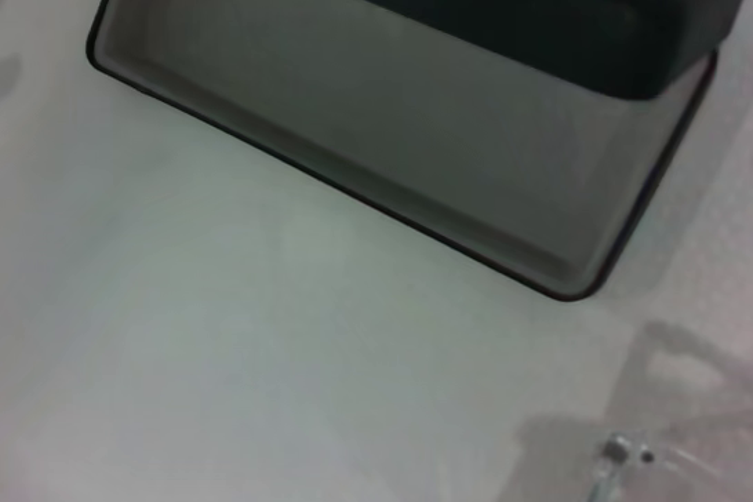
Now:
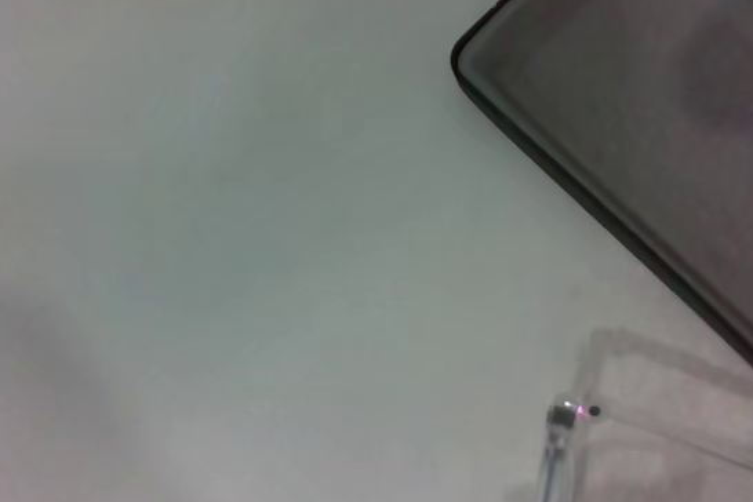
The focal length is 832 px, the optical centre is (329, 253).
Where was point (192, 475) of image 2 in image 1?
[42, 481]
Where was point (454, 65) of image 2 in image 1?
[91, 59]
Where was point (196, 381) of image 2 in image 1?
[21, 403]
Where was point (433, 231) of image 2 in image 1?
[147, 204]
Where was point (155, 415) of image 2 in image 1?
[2, 444]
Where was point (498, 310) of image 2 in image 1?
[212, 250]
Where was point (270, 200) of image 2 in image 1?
[26, 230]
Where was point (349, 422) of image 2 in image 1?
[137, 390]
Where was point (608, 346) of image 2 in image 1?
[298, 244]
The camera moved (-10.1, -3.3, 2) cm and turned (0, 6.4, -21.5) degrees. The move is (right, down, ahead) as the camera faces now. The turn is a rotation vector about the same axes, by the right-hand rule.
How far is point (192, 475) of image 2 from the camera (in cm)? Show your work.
In image 1: (42, 481)
Lens distortion: small
With the camera's turn undone = (42, 481) rotated by (0, -6.4, 21.5) degrees = (-133, 348)
Parallax in x = -133 - 192 = -325 px
Pixels from centre = -133 - 329 = -462 px
Depth = (focal length * move right - pixels from centre * move ahead) / parallax = (832 * (-10.1) - (-462) * 2) / (-325) = (-8403.2 - (-924)) / (-325) = -7479.2 / (-325) = 23.0 cm
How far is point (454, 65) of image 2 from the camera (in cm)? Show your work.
In image 1: (91, 59)
Lens distortion: small
With the camera's turn undone = (91, 59) rotated by (0, -6.4, 21.5) degrees = (81, -41)
Parallax in x = 81 - 454 = -373 px
Pixels from centre = 81 - 329 = -248 px
Depth = (focal length * move right - pixels from centre * move ahead) / parallax = (832 * (-10.1) - (-248) * 2) / (-373) = (-8403.2 - (-496)) / (-373) = -7907.2 / (-373) = 21.2 cm
